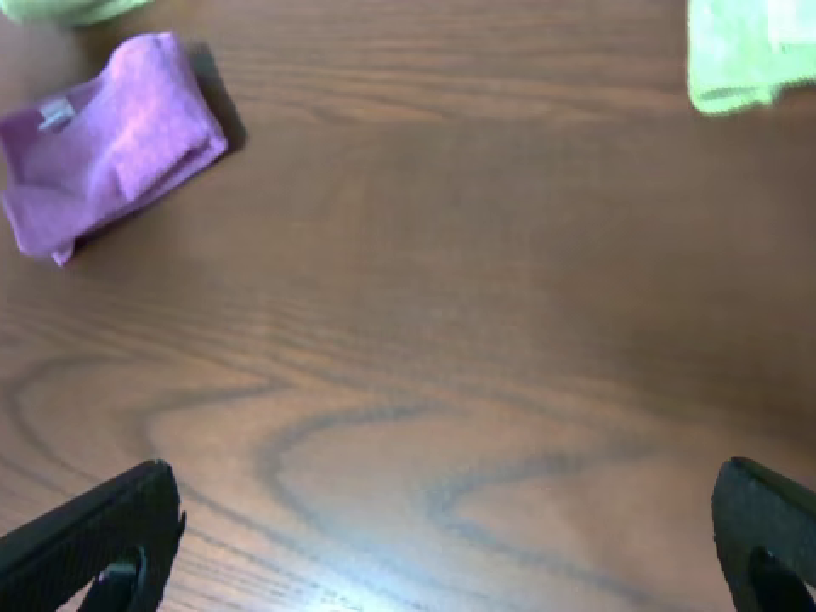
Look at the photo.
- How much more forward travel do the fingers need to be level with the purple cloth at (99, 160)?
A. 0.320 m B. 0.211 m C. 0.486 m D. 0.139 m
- A
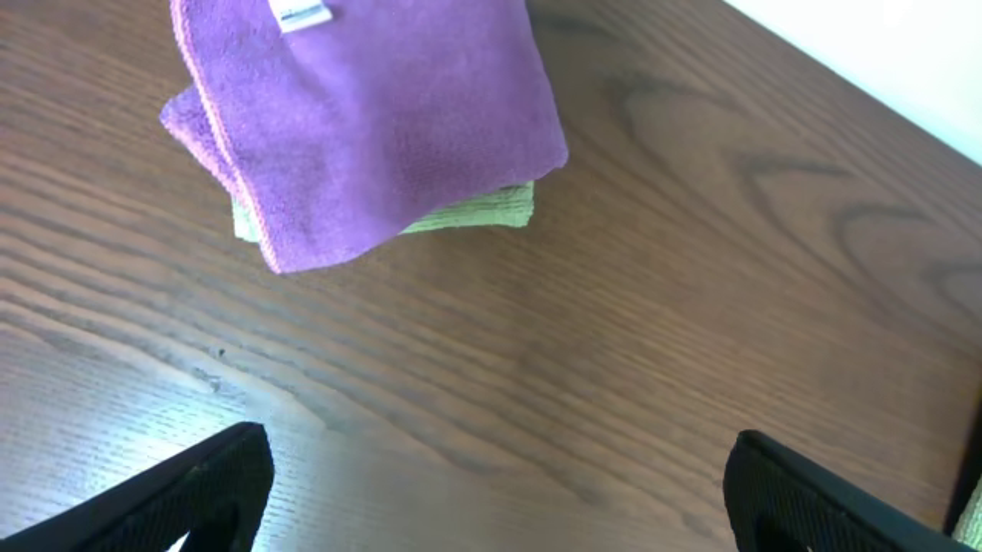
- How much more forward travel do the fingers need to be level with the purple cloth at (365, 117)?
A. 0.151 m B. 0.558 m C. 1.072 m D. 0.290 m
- A
